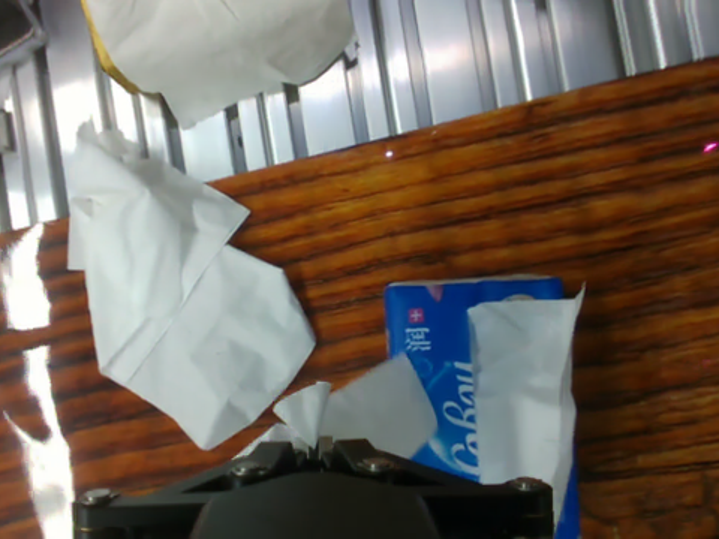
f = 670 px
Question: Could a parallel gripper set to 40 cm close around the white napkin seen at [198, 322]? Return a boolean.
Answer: true

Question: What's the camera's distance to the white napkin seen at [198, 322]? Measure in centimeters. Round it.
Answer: roughly 41 cm

